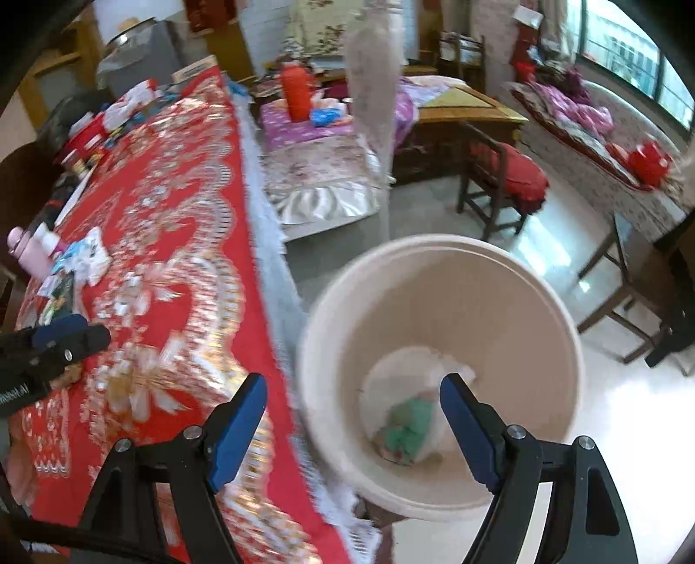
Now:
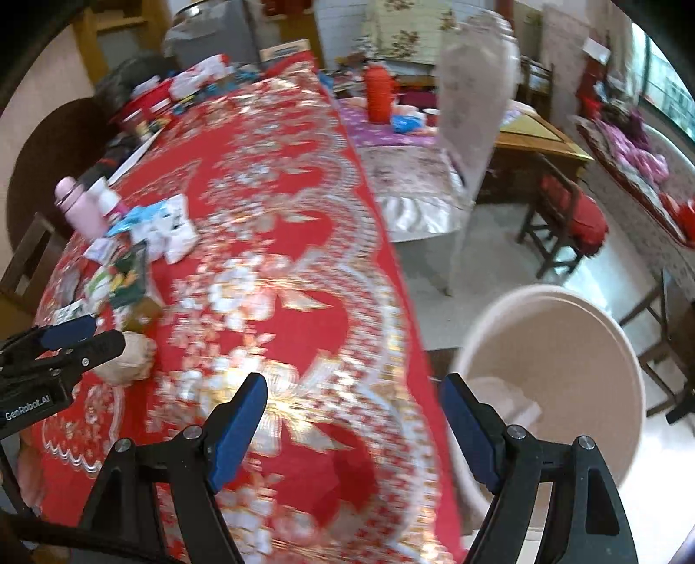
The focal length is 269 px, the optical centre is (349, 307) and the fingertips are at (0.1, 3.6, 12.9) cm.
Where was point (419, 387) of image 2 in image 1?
[246, 349]
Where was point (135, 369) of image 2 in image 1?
[68, 372]
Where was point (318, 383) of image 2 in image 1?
[170, 357]
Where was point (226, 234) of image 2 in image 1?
[128, 252]
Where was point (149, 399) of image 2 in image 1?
[81, 395]
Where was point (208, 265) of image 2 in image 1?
[115, 281]
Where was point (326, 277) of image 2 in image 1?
[184, 270]
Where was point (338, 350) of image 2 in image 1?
[184, 328]
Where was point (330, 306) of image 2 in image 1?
[183, 294]
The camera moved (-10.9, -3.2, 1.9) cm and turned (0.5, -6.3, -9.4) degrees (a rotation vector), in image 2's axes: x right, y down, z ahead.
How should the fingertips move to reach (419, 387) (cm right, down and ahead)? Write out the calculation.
In image 1: (246, 349)
Lens distortion: too large to triangulate
Depth ≈ 17.6 cm
Right of the camera ≈ 4.9 cm
Down from the camera ≈ 5.5 cm
From the fingertips = (right, down, depth) − fingertips = (4.9, 5.5, 17.6) − (0.1, 3.6, 12.9) = (4.8, 1.9, 4.7) cm
Is that point where the fingertips would close? no
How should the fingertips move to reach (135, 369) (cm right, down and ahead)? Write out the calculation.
In image 1: (68, 372)
Lens distortion: too large to triangulate
Depth ≈ 17.4 cm
Right of the camera ≈ -18.6 cm
Down from the camera ≈ 5.4 cm
From the fingertips = (right, down, depth) − fingertips = (-18.6, 5.4, 17.4) − (0.1, 3.6, 12.9) = (-18.7, 1.8, 4.5) cm
Is that point where the fingertips would close? no
